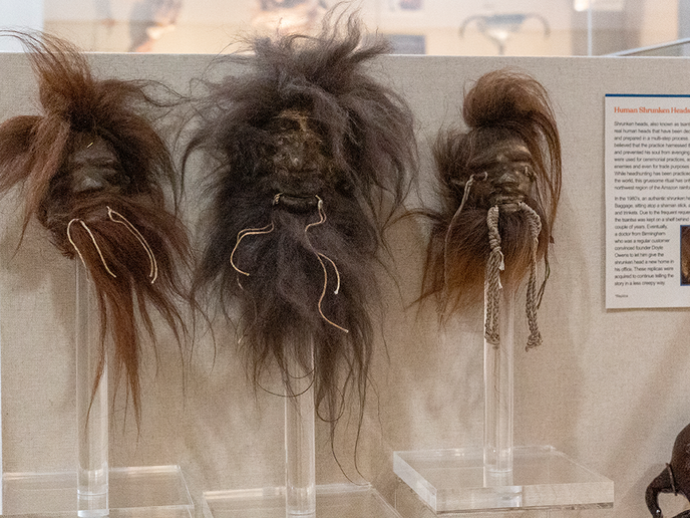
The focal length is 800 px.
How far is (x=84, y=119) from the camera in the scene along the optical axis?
1.08m

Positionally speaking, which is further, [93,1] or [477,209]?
[93,1]

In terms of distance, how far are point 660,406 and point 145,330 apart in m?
0.86

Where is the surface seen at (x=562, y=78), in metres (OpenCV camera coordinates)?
(0.35, -0.29, 1.30)

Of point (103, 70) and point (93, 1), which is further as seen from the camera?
point (93, 1)

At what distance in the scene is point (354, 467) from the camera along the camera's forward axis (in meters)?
1.29

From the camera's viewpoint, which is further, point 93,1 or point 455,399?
point 93,1

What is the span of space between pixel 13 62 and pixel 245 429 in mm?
652

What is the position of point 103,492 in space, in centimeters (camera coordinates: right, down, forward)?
(-34, 32, 113)

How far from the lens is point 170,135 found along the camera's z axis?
3.98 ft

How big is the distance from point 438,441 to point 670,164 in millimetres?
595

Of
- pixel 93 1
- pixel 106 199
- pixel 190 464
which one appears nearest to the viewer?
pixel 106 199

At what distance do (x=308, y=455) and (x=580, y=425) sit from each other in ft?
1.58

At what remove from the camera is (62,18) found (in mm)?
2332

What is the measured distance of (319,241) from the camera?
1.05 metres

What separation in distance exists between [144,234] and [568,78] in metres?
0.72

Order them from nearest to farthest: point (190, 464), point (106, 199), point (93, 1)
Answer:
point (106, 199) < point (190, 464) < point (93, 1)

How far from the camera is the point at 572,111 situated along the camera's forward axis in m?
1.30

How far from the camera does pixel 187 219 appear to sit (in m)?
1.22

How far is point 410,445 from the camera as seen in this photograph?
4.25ft

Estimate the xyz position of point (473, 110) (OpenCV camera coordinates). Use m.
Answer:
(0.19, -0.22, 1.17)

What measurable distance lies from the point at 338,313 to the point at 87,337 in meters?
0.35

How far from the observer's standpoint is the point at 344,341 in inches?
44.3
